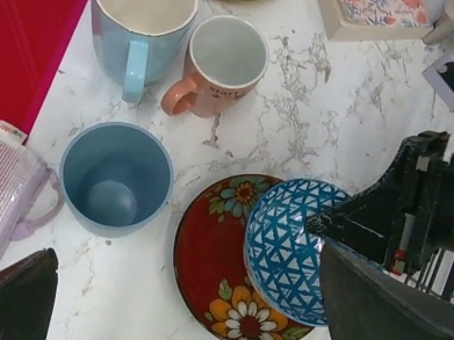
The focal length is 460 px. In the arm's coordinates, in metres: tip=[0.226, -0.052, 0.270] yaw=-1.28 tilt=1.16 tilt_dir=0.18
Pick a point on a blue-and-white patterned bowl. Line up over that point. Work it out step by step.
Blue-and-white patterned bowl: at (282, 254)
Spot straight below the gripper: (119, 303)
Offset right in the image ≈ 0.120 m
Offset up in the image ≈ 0.034 m
Image right, in the arm's axes = (cos(yaw), sin(yaw)) = (cos(-1.28), sin(-1.28)) = (0.287, -0.958)
Image up, in the arm's axes = (-sin(yaw), cos(yaw)) = (0.958, 0.287)
Move = offset right × image right + offset up × image up = 0.120 × (0.287, -0.958) + 0.034 × (0.958, 0.287) = (0.067, -0.105) m
Goal = tip + move = (0.226, -0.052) + (0.067, -0.105) = (0.293, -0.157) m
Length of the move = √(0.067² + (-0.105)²) = 0.125 m
Already lined up (within 0.02 m)? 0.125 ≥ 0.02, so no
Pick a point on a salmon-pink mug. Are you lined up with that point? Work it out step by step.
Salmon-pink mug: at (225, 65)
Spot straight below the gripper: (119, 303)
Offset right in the image ≈ 0.082 m
Offset up in the image ≈ 0.205 m
Image right, in the arm's axes = (cos(yaw), sin(yaw)) = (cos(-1.28), sin(-1.28)) = (0.287, -0.958)
Image up, in the arm's axes = (-sin(yaw), cos(yaw)) = (0.958, 0.287)
Move = offset right × image right + offset up × image up = 0.082 × (0.287, -0.958) + 0.205 × (0.958, 0.287) = (0.220, -0.020) m
Goal = tip + move = (0.226, -0.052) + (0.220, -0.020) = (0.446, -0.072) m
Length of the move = √(0.220² + (-0.020)²) = 0.221 m
Lined up (within 0.02 m)? 0.221 ≥ 0.02, so no
